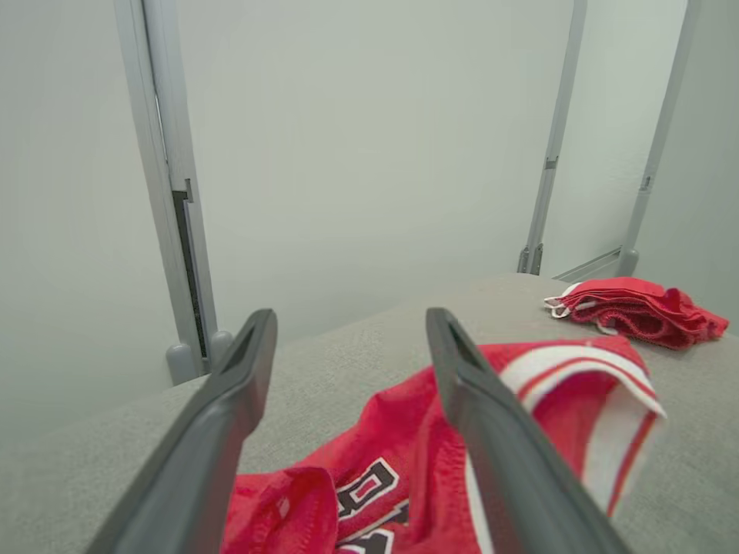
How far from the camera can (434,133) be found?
0.828 metres

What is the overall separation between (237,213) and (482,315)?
0.412m

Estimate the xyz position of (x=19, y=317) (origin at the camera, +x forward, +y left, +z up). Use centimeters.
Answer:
(47.1, 46.4, -5.3)

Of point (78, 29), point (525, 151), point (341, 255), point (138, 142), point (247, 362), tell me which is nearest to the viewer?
point (247, 362)

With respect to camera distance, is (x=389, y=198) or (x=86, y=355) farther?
(x=389, y=198)

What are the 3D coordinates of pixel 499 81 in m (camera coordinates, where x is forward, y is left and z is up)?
(0.903, -0.305, 0.458)

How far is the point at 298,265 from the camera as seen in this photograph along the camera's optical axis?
0.722 meters

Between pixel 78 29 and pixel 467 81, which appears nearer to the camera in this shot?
pixel 78 29

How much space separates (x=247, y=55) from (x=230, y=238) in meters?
0.275

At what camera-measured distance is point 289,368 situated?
14.14 inches

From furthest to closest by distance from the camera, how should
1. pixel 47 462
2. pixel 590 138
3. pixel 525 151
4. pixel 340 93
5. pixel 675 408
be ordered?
pixel 590 138 > pixel 525 151 > pixel 340 93 > pixel 675 408 > pixel 47 462

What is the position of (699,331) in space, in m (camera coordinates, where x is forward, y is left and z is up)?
(0.372, -0.330, -0.054)

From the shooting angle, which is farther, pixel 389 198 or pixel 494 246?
pixel 494 246

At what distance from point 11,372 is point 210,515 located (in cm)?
63.3

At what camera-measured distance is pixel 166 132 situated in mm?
526

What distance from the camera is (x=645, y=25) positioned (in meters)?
1.218

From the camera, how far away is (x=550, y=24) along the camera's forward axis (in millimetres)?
949

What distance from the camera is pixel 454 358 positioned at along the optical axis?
85mm

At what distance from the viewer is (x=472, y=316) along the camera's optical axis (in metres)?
0.468

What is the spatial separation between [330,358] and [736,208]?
46.18 inches

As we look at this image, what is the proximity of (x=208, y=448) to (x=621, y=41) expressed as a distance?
1.550 meters

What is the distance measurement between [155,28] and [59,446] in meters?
0.498

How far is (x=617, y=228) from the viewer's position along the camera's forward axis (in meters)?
1.631
